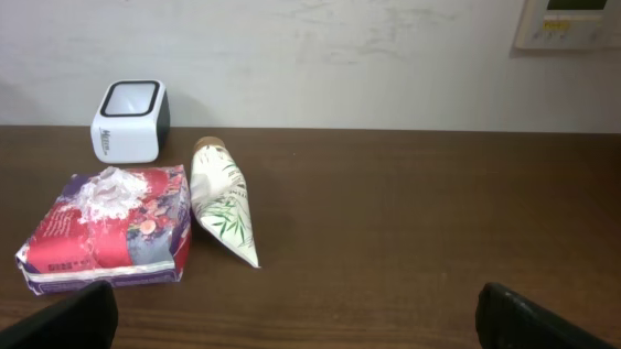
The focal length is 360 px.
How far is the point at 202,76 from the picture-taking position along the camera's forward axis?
0.583 m

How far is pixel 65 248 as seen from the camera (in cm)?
27.1

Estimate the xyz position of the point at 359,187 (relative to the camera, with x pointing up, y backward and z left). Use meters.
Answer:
(-0.017, -0.466, -0.062)

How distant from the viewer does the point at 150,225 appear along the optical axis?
0.292 metres

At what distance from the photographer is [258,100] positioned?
607 mm

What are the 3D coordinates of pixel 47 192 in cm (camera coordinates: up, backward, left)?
(-2.2, -43.2, 33.1)

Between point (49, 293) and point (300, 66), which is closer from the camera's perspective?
point (49, 293)

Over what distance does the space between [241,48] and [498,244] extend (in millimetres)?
449

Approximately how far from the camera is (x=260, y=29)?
549mm

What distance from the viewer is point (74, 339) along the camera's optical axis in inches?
3.01

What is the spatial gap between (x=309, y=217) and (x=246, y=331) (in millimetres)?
158

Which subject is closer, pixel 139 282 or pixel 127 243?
pixel 127 243

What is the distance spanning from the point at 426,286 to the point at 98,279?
0.281 metres

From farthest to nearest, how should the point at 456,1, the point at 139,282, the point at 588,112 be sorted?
the point at 588,112 → the point at 456,1 → the point at 139,282

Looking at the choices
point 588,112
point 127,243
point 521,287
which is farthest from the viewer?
point 588,112

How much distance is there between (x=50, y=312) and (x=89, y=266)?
0.238 metres

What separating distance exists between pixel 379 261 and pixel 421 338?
0.084 meters

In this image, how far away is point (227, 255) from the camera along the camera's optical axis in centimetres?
34.8

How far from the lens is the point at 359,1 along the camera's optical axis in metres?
0.533

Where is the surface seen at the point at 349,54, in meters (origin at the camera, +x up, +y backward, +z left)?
(0.192, -0.572, -0.061)

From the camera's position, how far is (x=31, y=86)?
22.97 inches

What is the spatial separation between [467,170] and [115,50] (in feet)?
1.882

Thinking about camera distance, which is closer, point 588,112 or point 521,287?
point 521,287
